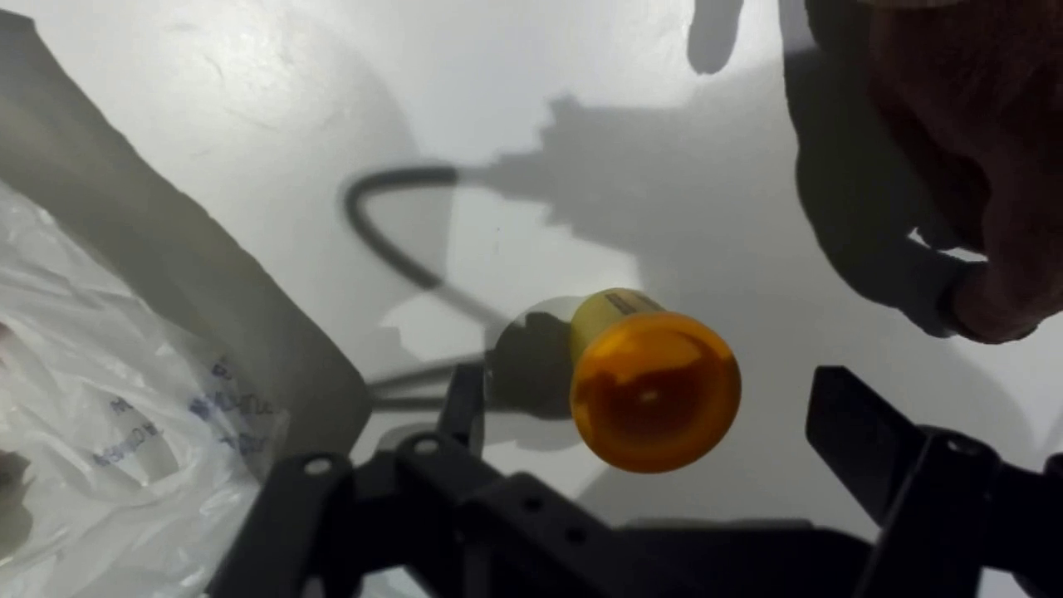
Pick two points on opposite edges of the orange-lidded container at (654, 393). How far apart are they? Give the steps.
Physical size ≈ 4.9 cm
Edge pixels: (572, 380), (740, 380)
Apparent size = 740 − 572 = 168 px
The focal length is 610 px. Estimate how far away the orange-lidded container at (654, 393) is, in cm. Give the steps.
Depth = focal length × physical size ÷ apparent size = 610 × 4.9 ÷ 168 = 17.8 cm
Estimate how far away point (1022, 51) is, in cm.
15.1
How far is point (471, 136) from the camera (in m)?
0.204
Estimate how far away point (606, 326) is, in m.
0.183
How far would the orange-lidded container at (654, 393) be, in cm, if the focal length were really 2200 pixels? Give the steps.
Depth = focal length × physical size ÷ apparent size = 2200 × 4.9 ÷ 168 = 64.2 cm
